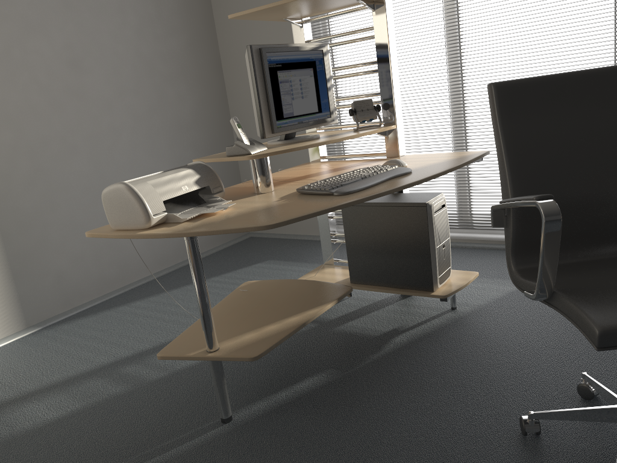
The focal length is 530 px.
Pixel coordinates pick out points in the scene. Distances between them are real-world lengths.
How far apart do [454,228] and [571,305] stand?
7.73 ft

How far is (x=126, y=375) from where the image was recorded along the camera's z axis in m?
2.36

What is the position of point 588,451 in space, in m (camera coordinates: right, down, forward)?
(0.80, 0.63, 1.52)

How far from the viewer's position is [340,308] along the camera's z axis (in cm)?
277

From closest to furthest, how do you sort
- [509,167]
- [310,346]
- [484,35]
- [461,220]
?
1. [509,167]
2. [310,346]
3. [484,35]
4. [461,220]

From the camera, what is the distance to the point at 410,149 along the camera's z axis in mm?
3570

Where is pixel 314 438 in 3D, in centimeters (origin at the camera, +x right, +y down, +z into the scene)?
(2, 68, 175)

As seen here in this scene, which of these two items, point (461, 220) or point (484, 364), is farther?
point (461, 220)

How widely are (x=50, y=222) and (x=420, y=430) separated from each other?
2.44m

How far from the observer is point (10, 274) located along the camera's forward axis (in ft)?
9.69

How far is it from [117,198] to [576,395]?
166cm

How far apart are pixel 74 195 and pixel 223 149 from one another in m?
1.33

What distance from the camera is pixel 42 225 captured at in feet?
10.1

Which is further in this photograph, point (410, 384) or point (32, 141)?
point (32, 141)

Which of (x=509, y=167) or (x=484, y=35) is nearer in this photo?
(x=509, y=167)

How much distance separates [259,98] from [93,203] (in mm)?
1666

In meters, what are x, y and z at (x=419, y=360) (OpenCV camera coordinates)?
(0.44, 0.52, 2.15)

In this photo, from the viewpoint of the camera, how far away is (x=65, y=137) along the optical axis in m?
3.18

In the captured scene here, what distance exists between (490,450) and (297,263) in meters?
2.16

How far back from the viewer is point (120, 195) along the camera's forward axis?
5.72 ft

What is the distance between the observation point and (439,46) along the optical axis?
3.27m

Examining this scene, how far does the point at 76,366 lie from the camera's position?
2.53 m

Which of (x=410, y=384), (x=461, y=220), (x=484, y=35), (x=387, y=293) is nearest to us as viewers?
(x=410, y=384)
